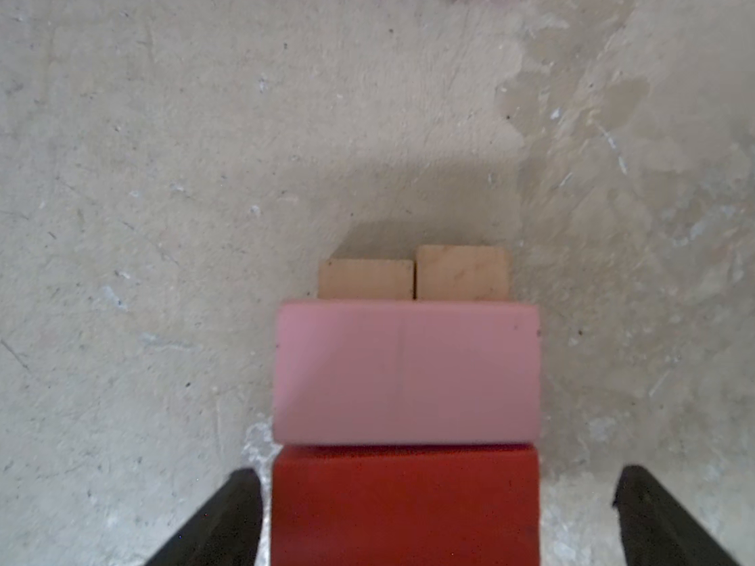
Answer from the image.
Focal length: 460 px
- How far is the pink block located at (391, 372) from where the picture was taken? In centimeters, please.
= 10.3
- What is the maximum extent of the pink block located at (391, 372)? In centimeters, please.
= 5.9
- camera to the red block located at (395, 524) distance pls
In centimeters, please.
= 9.7
